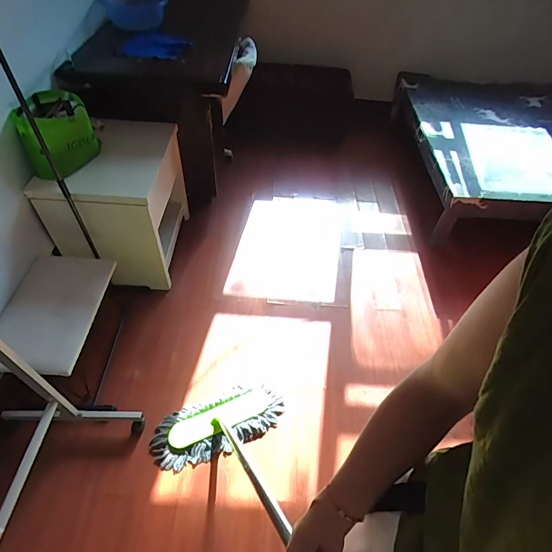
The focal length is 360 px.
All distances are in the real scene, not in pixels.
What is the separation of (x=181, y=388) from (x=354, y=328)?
0.745 meters

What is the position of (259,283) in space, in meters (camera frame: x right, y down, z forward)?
(-0.099, 0.047, 2.246)

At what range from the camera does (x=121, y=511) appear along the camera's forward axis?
3.697ft

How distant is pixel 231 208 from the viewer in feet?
6.623

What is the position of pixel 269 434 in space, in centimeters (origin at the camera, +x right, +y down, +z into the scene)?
(-2.3, 57.1, 130.8)

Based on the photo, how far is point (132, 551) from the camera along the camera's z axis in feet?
3.528

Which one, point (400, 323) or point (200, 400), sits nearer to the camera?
point (200, 400)

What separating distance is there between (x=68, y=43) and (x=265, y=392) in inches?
58.25

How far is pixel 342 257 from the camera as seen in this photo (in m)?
1.857

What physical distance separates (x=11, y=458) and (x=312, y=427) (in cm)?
103.7

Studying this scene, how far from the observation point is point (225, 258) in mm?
1785

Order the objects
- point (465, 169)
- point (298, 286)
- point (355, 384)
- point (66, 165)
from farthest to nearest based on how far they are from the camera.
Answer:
point (298, 286) > point (465, 169) > point (355, 384) > point (66, 165)

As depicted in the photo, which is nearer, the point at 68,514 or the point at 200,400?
the point at 68,514

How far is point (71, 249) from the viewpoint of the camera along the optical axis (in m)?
1.420

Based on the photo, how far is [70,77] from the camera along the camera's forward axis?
4.545ft

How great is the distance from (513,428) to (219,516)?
118.5 centimetres

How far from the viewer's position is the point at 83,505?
43.47 inches

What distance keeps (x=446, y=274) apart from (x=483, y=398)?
1.781m

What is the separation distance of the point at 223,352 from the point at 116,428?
46.0cm

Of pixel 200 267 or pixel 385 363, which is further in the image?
pixel 200 267

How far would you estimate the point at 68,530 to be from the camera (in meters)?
1.061

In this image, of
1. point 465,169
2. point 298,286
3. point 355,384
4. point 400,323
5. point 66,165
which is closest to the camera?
point 66,165

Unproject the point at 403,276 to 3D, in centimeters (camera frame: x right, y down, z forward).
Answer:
(63.7, 0.1, 181.4)
